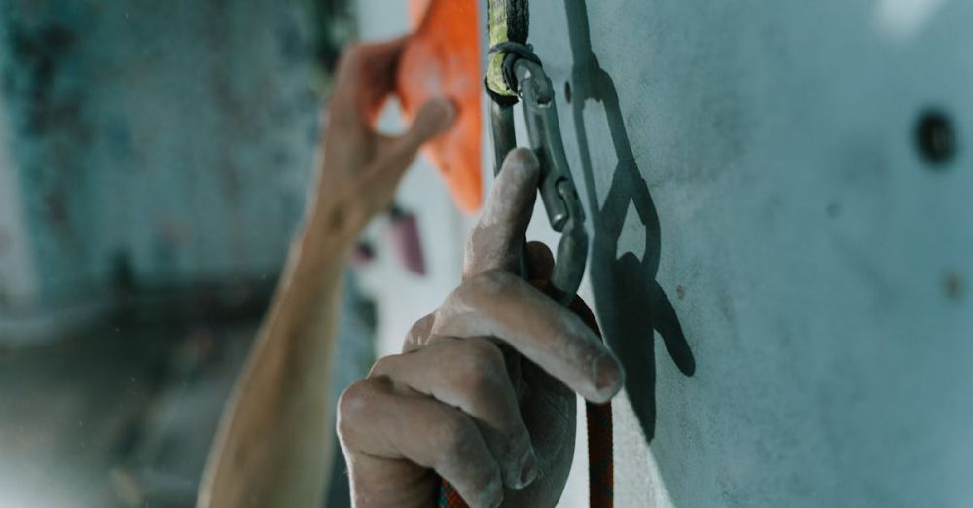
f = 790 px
How much does the metal carabiner at (x=549, y=169) measure along its longest side? In m, please.
=> ~0.095m
Say the depth of the metal carabiner at (x=549, y=169). In m, please.
=> ~0.312m
